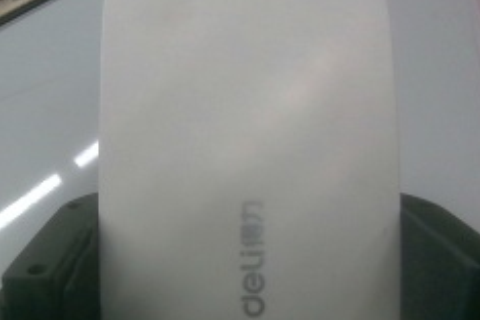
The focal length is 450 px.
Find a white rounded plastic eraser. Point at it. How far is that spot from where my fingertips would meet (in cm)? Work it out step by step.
Where the fingertips would meet: pixel (243, 220), depth ≈ 11.2 cm
White rounded plastic eraser: pixel (249, 158), depth ≈ 9.0 cm
Forward = object depth − fingertip depth = 9.0 − 11.2 = -2.2 cm
Right of the fingertips ≈ -0.1 cm
Down from the fingertips ≈ -1.4 cm
Distance = √(forward² + right² + down²) = √((-2.2)² + (-0.1)² + (-1.4)²) = 2.6 cm
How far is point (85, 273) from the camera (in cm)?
7.8
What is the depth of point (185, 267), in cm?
8.7
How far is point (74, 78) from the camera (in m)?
0.17
